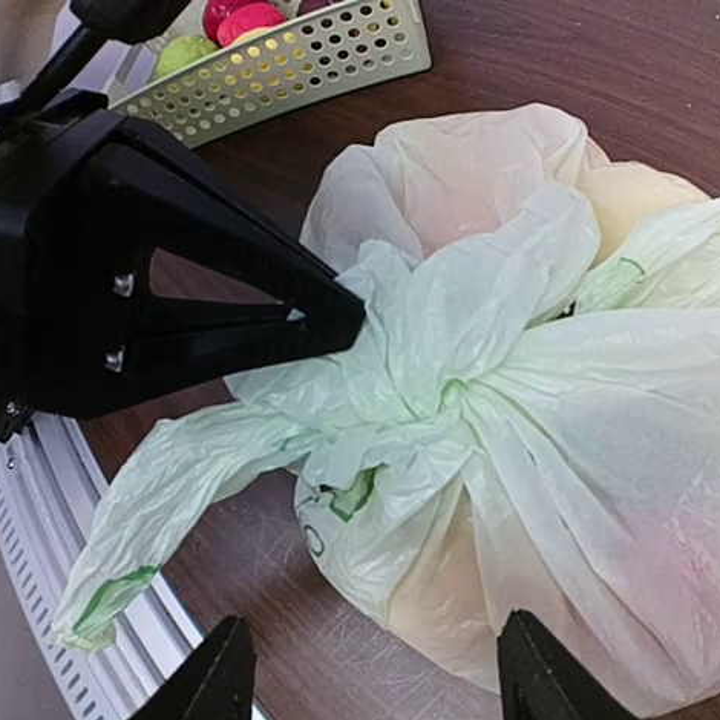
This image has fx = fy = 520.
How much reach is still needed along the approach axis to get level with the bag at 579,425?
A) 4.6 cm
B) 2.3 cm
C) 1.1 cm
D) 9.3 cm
A) 4.6 cm
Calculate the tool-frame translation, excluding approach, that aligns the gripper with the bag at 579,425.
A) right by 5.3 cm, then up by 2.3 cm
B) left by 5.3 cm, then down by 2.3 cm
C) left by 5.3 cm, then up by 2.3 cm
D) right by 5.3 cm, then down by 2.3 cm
A) right by 5.3 cm, then up by 2.3 cm
